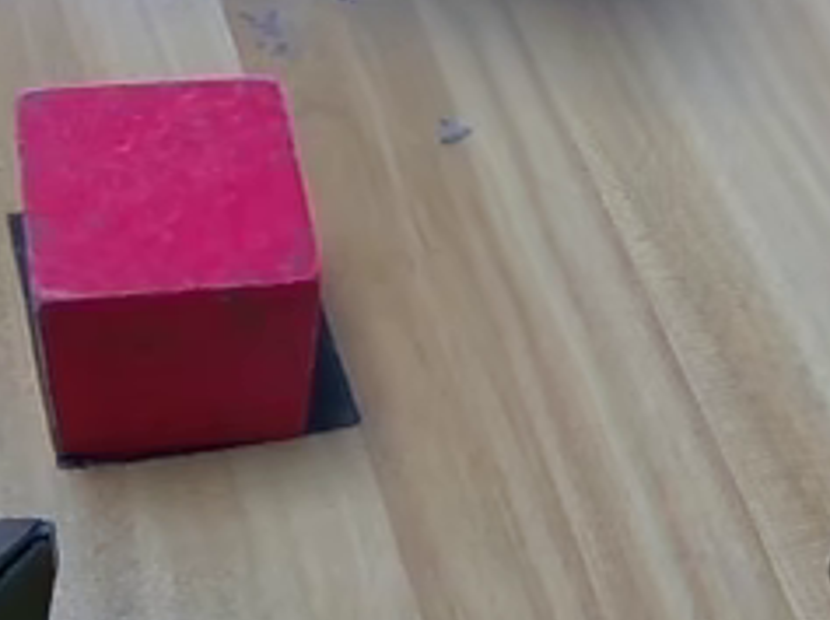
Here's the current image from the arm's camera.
**Question:** With the gripper camera view in mind, would the red block seen at (166, 211) be wider than 6 centimeters?
**Answer:** Nope

**Question:** what sideways direction should the red block seen at (166, 211) move in to be centred in the image horizontally?
**Answer:** Right

